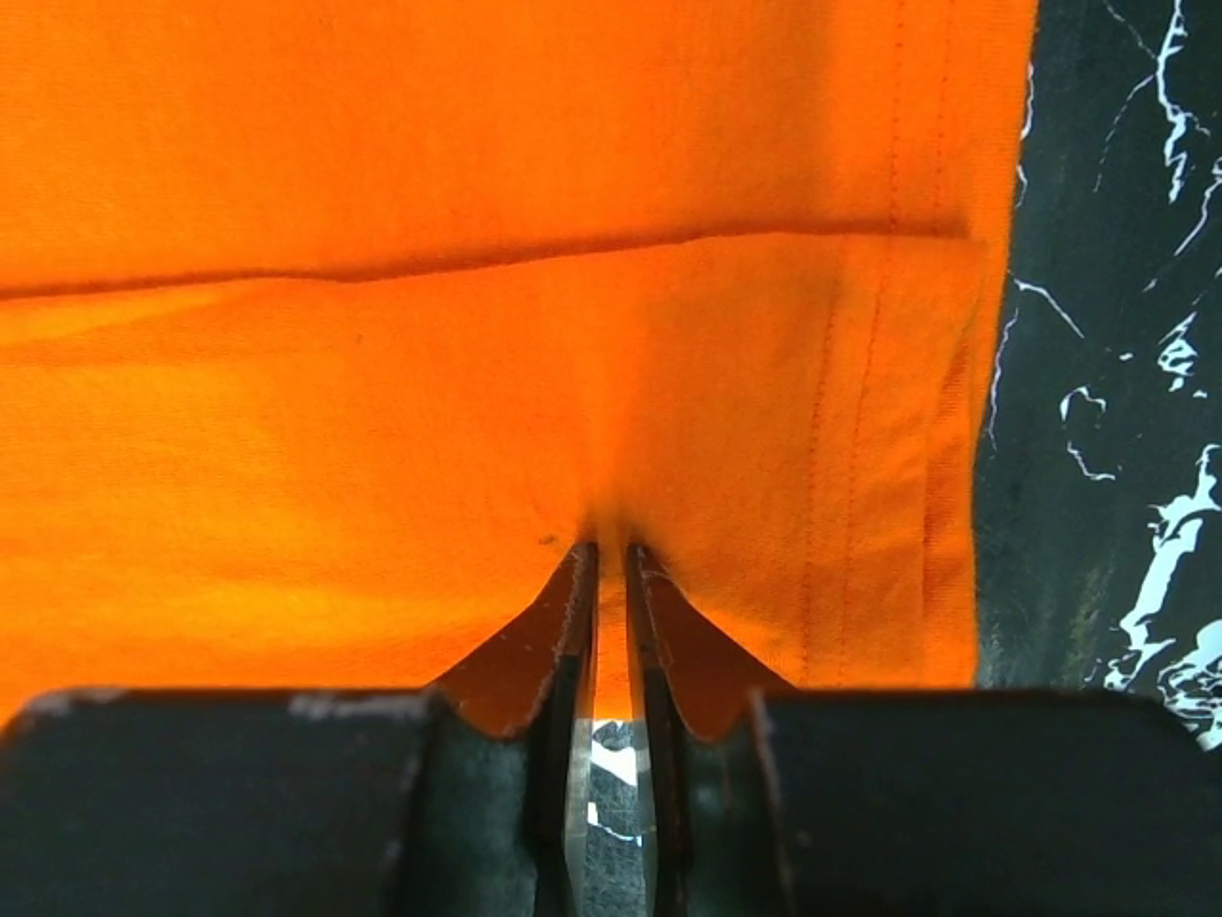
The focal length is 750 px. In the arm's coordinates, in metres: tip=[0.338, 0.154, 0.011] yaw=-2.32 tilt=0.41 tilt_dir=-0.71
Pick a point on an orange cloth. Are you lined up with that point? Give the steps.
Orange cloth: at (273, 482)
Going straight down, the gripper lands at: (610, 558)
Offset right in the image ~ -0.063 m
Offset up in the image ~ 0.018 m
Image right, in the arm's axes = (cos(yaw), sin(yaw)) = (cos(-2.32), sin(-2.32)) = (-0.681, -0.732)
Image up, in the arm's axes = (-sin(yaw), cos(yaw)) = (0.732, -0.681)
Move = offset right * image right + offset up * image up = -0.063 * (-0.681, -0.732) + 0.018 * (0.732, -0.681) = (0.056, 0.034) m
Goal = tip + move = (0.338, 0.154) + (0.056, 0.034) = (0.394, 0.188) m
Length of the move = sqrt(0.056**2 + 0.034**2) = 0.066 m
Lined up (within 0.02 m)? 0.066 >= 0.02, so no
